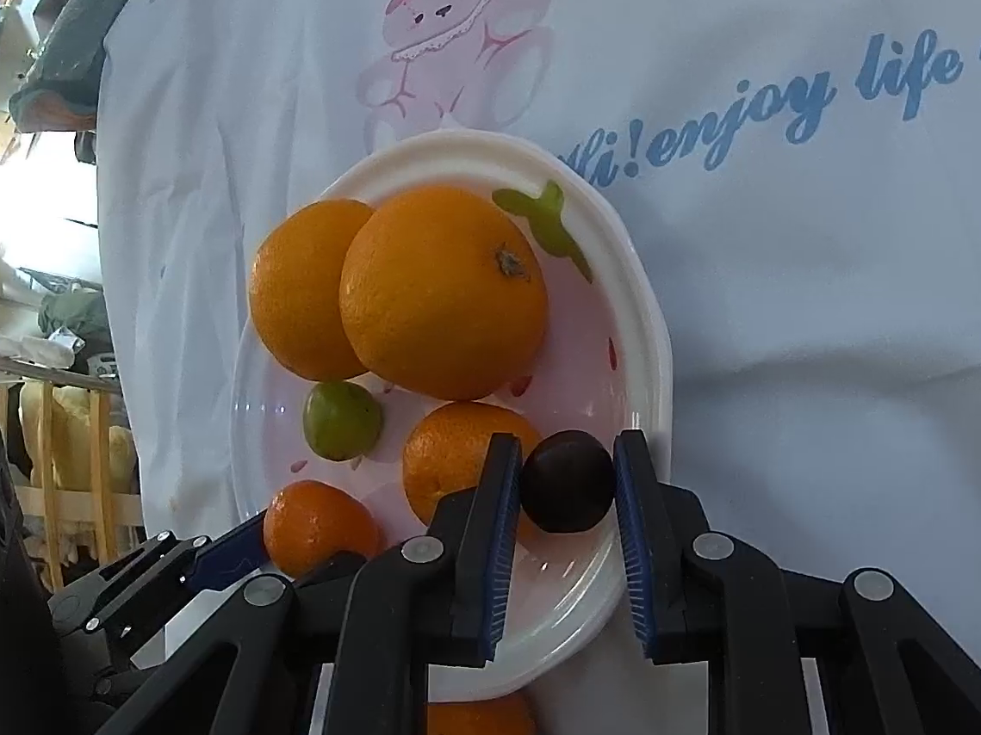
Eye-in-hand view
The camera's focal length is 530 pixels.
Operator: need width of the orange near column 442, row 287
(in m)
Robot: 0.060 m.
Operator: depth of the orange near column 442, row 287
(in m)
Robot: 0.131 m.
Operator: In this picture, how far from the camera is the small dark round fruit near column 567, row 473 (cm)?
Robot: 11.2 cm.
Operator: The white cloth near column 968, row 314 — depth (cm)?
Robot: 9.5 cm.
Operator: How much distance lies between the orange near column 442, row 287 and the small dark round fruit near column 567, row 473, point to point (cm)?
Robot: 5.5 cm.
